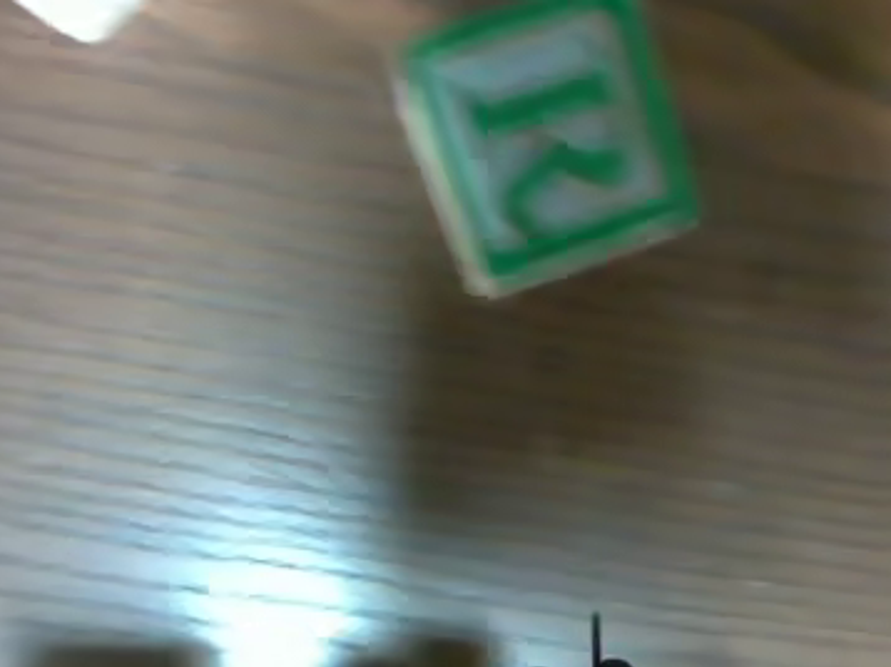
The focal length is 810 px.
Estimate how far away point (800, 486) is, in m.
0.135
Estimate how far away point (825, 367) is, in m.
0.132
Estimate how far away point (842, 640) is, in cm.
14.0
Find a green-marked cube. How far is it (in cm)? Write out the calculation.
Position in the image: (536, 108)
Opposite edges: (426, 176), (667, 96)
Size in pixels = √((667 − 426)² + (176 − 96)²) = 254 px
Actual size ≈ 3.0 cm
Depth = focal length × actual size / size in pixels = 810 × 3.0 / 254 = 9.6 cm
